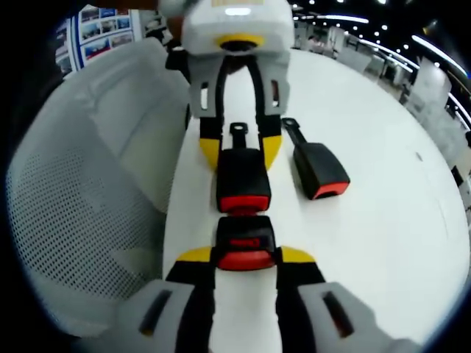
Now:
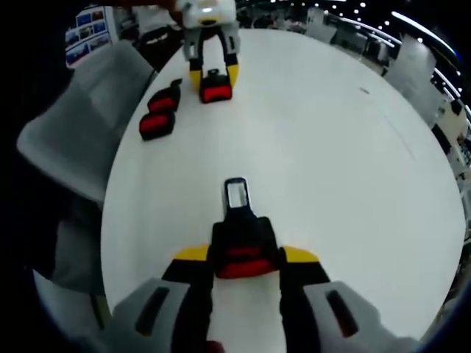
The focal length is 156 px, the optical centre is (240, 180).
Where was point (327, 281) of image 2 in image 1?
on the gripper
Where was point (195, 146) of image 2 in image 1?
hidden
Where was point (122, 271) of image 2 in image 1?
out of view
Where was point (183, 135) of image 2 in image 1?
hidden
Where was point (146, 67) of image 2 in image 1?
[184, 85]
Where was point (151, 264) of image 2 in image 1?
out of view
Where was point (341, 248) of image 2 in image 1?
out of view
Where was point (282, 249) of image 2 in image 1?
on the gripper
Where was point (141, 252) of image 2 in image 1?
out of view
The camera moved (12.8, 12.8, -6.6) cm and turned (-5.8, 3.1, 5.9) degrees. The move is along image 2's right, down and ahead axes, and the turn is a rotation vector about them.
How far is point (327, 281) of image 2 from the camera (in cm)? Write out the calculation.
In image 1: it moves with the camera, so can't triangulate
Depth ≈ 5.7 cm
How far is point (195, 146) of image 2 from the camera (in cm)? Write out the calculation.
In image 1: hidden, so can't triangulate
Depth ≈ 19.0 cm
